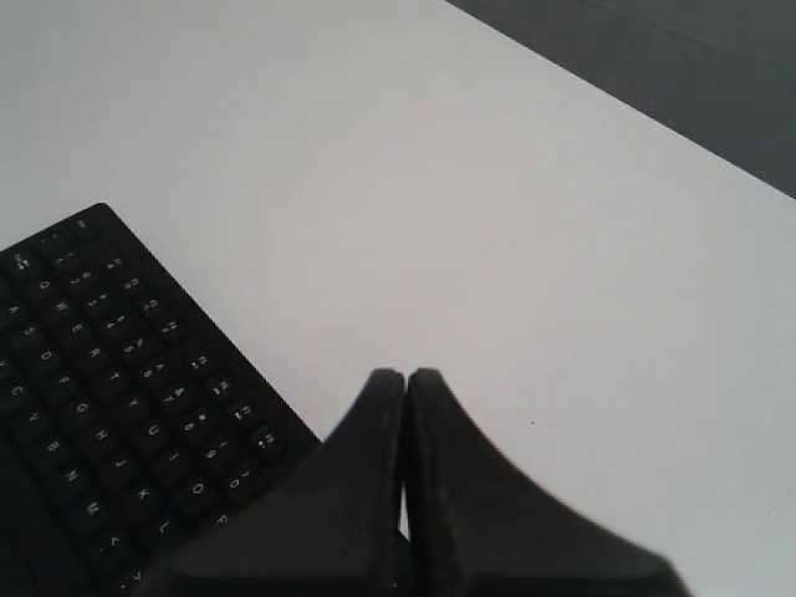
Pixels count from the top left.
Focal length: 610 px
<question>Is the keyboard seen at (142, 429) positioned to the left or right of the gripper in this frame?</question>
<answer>Going by the photo, left.</answer>
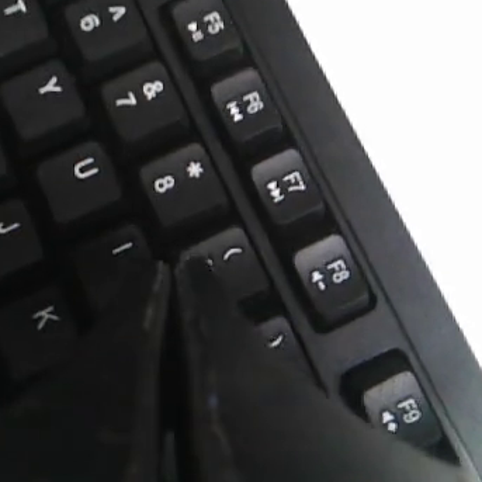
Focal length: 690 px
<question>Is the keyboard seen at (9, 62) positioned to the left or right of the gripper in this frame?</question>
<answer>Going by the photo, left.</answer>
